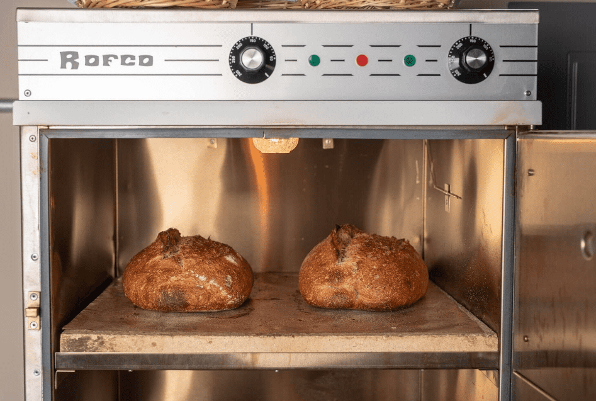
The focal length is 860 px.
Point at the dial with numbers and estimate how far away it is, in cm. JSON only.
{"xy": [471, 60], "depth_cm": 94.7}
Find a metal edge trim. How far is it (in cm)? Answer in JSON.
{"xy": [277, 115], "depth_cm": 94.9}
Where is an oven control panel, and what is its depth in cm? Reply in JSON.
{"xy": [279, 55], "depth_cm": 95.0}
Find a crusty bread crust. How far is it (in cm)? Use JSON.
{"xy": [187, 275], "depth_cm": 107.8}
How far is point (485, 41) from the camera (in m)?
0.950
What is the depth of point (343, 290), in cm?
108.4
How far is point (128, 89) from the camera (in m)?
0.945
